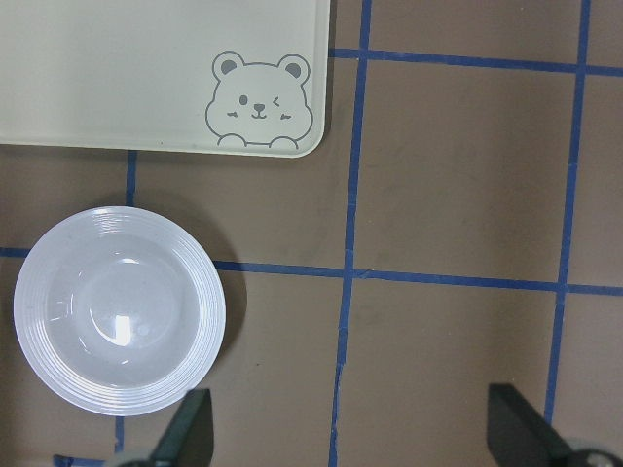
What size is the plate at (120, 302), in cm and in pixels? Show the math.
Physical size ~ 22.1 cm
Edge pixels: (14, 310), (224, 310)
Apparent size = 224 - 14 = 210 px
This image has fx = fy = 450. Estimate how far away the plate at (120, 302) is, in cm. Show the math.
Distance from the camera = focal length * physical size / apparent size = 450 * 22.1 / 210 = 47.4 cm
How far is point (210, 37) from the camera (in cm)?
48.4
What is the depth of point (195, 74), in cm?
48.7
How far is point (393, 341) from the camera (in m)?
0.506
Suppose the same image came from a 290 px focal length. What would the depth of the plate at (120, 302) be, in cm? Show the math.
Distance from the camera = focal length * physical size / apparent size = 290 * 22.1 / 210 = 30.5 cm
